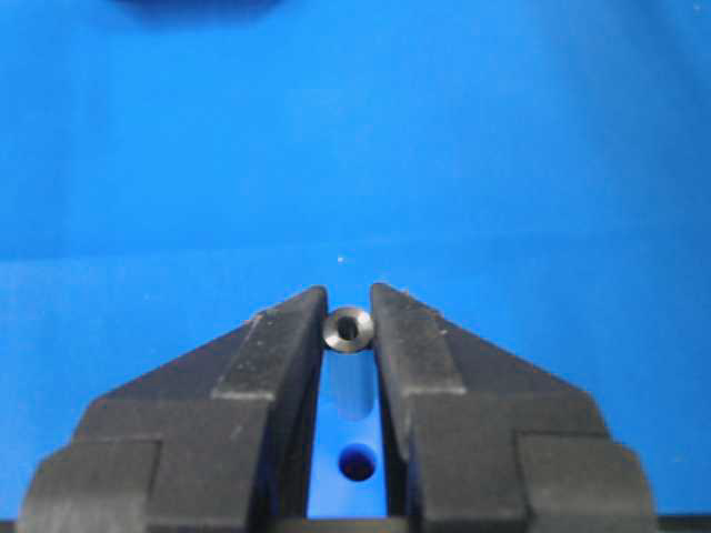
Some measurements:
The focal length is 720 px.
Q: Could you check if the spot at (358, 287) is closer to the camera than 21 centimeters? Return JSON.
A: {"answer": false}
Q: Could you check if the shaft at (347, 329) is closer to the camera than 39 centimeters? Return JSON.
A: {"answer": true}
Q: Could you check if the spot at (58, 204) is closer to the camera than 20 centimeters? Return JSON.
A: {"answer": false}
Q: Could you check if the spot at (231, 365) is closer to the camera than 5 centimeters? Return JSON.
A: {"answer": false}
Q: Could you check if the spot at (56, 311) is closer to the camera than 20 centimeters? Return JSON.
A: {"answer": false}
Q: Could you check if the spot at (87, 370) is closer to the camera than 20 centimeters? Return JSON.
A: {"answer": false}
